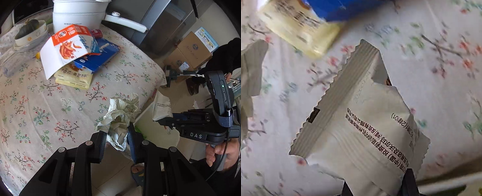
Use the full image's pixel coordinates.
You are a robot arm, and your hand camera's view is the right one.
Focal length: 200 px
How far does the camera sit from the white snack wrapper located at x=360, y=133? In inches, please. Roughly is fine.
Approximately 4 in.
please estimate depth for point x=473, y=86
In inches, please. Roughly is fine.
Approximately 7 in.
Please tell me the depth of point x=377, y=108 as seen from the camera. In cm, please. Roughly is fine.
About 10 cm from the camera.
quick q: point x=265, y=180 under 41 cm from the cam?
Yes
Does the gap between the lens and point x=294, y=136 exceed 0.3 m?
No
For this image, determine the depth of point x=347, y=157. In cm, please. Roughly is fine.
About 10 cm from the camera.
